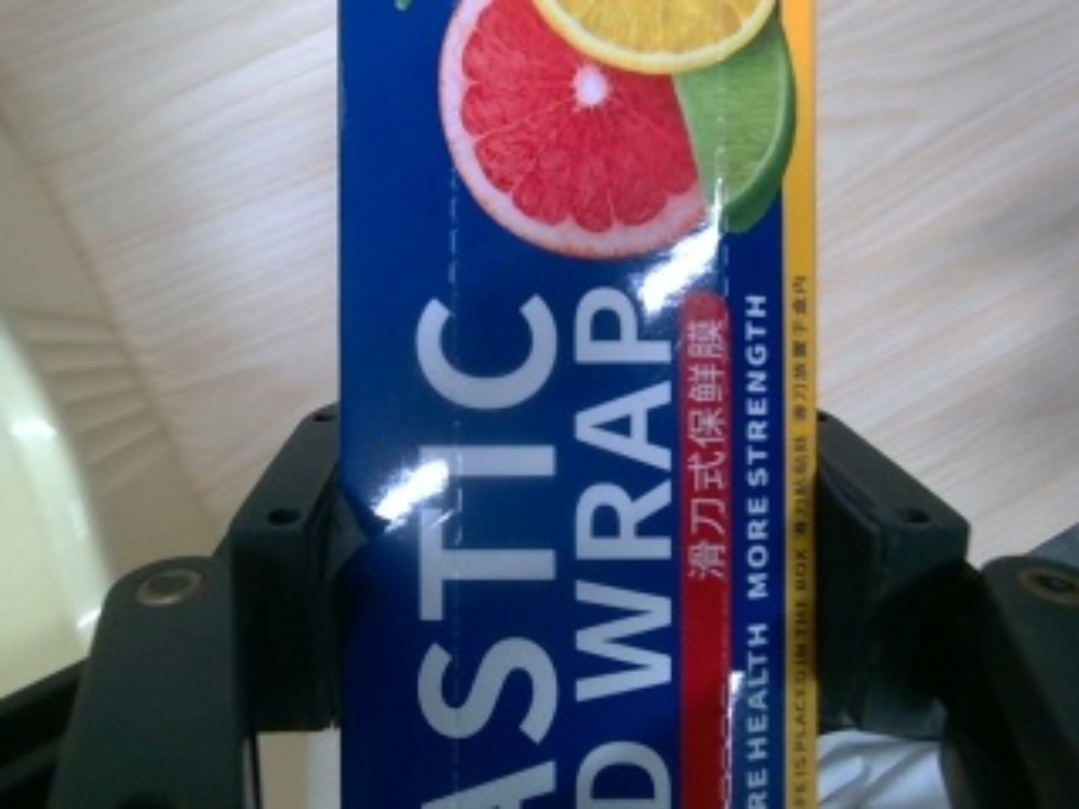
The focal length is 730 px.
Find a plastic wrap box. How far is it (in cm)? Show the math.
Position in the image: (578, 406)
Edges: (342, 404), (814, 404)
Apparent span = 814 − 342 = 472 px
Actual span ≈ 5.2 cm
Depth = focal length × actual span / apparent span = 730 × 5.2 / 472 = 8.0 cm
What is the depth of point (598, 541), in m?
0.080
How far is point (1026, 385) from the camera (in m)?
0.380
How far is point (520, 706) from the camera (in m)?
0.079
